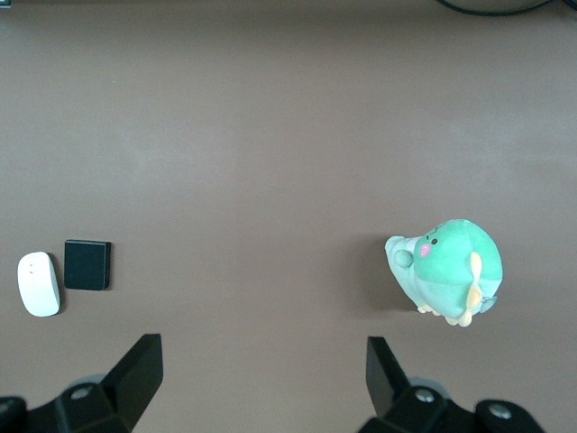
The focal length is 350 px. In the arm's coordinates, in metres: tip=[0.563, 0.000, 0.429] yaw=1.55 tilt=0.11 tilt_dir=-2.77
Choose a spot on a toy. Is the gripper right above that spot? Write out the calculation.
Toy: pixel (447, 270)
Going straight down, the gripper lands at: (293, 249)
Gap right in the image ≈ 0.190 m
Gap up in the image ≈ -0.009 m
Image right, in the arm's axes = (cos(yaw), sin(yaw)) = (cos(1.55), sin(1.55)) = (0.021, 1.000)
Image up, in the arm's axes = (-sin(yaw), cos(yaw)) = (-1.000, 0.021)
Move = gap right * image right + gap up * image up = 0.190 * (0.021, 1.000) + (-0.009) * (-1.000, 0.021) = (0.013, 0.190) m
Goal = tip + move = (0.563, 0.000) + (0.013, 0.190) = (0.576, 0.190) m
Distance to move = sqrt(0.013^2 + 0.190^2) = 0.190 m
Lined up (within 0.02 m)? 0.190 >= 0.02, so no
